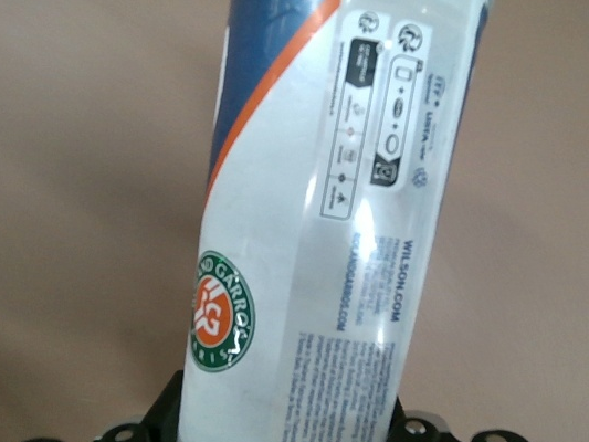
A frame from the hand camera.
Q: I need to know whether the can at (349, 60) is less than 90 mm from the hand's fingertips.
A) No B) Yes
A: A
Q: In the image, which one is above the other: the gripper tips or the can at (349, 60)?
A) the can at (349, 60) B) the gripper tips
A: A
